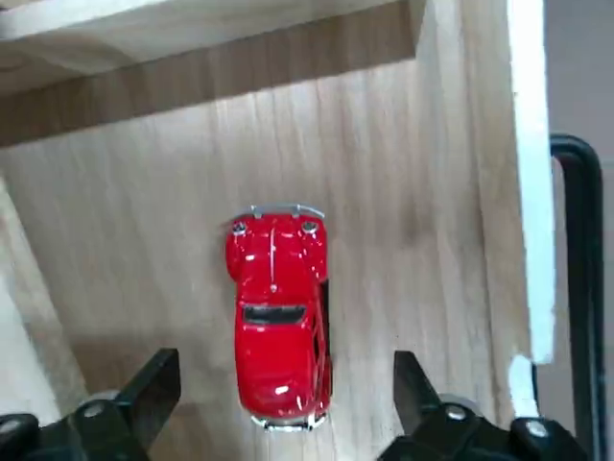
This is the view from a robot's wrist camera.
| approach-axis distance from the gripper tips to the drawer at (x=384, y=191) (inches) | 0.8 |
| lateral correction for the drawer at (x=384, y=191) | right |
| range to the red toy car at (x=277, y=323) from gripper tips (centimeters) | 2.0 |
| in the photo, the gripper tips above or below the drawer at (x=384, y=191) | below |
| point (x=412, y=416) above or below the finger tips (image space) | below |
